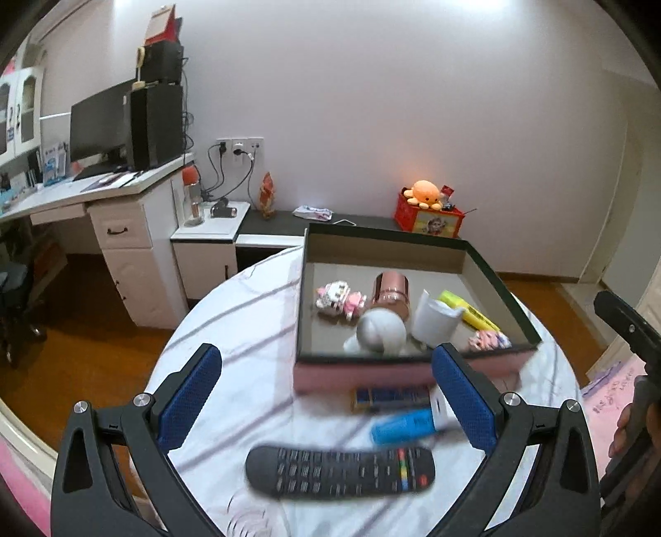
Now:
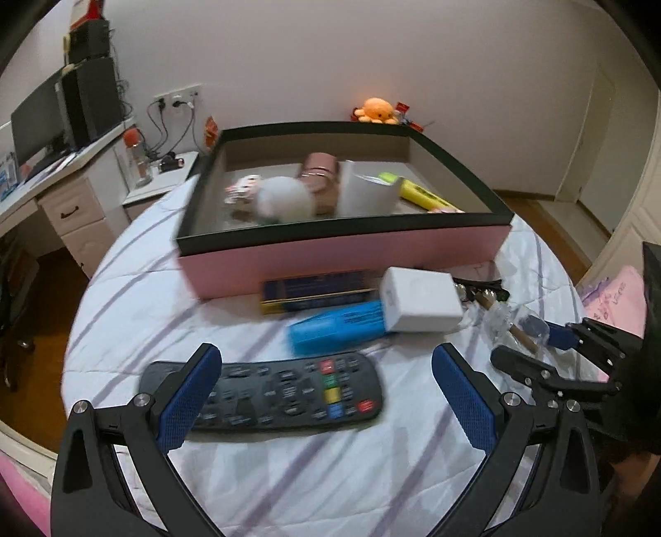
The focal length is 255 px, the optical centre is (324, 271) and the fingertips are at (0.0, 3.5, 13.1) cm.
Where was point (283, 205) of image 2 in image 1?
[387, 338]
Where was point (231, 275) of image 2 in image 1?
[332, 382]
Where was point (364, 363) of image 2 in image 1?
[424, 452]
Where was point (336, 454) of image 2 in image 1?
[398, 512]
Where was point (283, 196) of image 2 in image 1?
[387, 330]
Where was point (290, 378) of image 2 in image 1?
[376, 462]
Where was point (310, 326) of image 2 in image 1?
[390, 427]
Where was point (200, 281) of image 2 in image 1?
[305, 382]
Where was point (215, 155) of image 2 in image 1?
[303, 248]
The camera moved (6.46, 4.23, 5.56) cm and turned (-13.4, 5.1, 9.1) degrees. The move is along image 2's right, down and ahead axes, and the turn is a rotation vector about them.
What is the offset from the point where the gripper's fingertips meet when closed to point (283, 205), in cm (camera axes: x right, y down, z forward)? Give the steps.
In image 1: (387, 338)
Lens distortion: small
Without the rotation = (387, 338) rotated by (13.4, -5.1, -9.1) degrees = (367, 268)
Shift in x = 367 − 283 = 84 px
Pixels from centre = 367 − 324 = 43 px
Depth = (focal length × move right − pixels from centre × move ahead) ÷ shift = (255 × 6.46 − 43 × 5.56) ÷ 84 = (1647.3 − 239.08) ÷ 84 = 1408.22 ÷ 84 = 16.8 cm
Right of the camera ≈ -2.8 cm
Down from the camera ≈ -4.5 cm
Offset = (right, down, depth) − fingertips = (-2.8, -4.5, 16.8) − (0.0, 3.5, 13.1) = (-2.8, -8.0, 3.7) cm
Is that point where the fingertips would close? no
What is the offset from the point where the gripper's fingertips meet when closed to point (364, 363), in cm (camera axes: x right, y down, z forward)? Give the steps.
In image 1: (424, 452)
Lens distortion: too large to triangulate
Estimated depth ≈ 14.4 cm
Right of the camera ≈ 2.4 cm
Down from the camera ≈ 5.5 cm
Offset = (right, down, depth) − fingertips = (2.4, 5.5, 14.4) − (0.0, 3.5, 13.1) = (2.4, 2.0, 1.3) cm
Is that point where the fingertips would close? no
